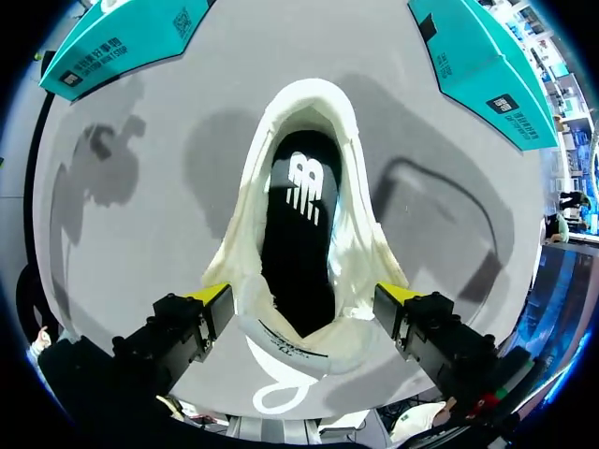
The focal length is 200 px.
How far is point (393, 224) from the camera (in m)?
0.216
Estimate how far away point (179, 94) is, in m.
0.182
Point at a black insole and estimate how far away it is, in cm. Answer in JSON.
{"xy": [306, 164], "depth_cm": 16.1}
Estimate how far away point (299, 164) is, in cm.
16.1
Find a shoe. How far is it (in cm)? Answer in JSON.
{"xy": [304, 254], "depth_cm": 16.8}
